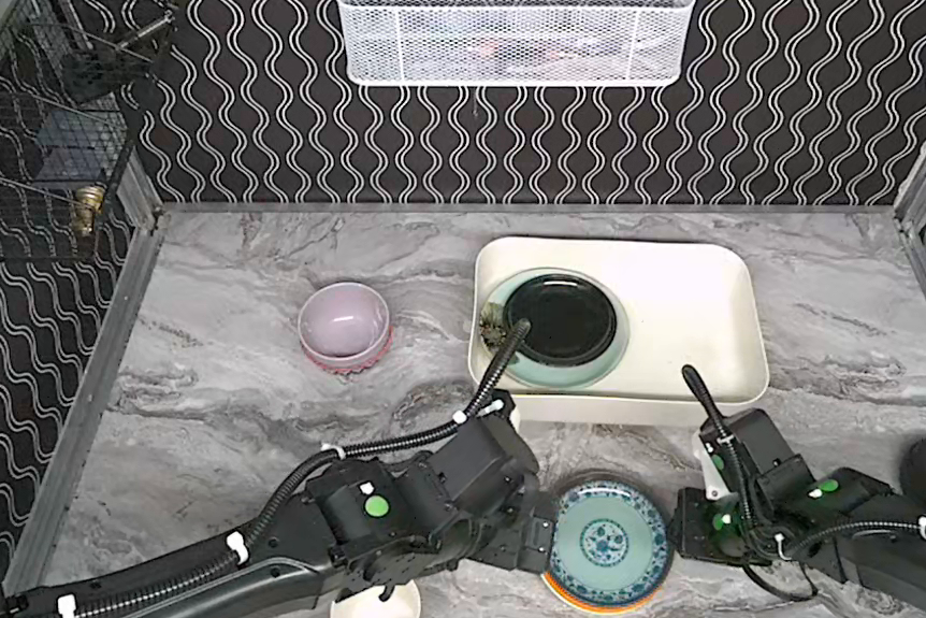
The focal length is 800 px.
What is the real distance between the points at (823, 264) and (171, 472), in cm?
92.7
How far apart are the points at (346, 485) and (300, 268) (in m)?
0.655
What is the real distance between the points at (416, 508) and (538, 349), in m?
0.470
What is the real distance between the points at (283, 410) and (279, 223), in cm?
32.5
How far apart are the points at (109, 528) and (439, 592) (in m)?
0.386
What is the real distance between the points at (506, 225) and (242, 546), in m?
0.780
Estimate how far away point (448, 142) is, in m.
1.175
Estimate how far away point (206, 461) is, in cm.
97.2
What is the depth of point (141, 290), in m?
1.141
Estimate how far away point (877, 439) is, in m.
0.990
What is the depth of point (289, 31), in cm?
104.7
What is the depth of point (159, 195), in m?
1.254
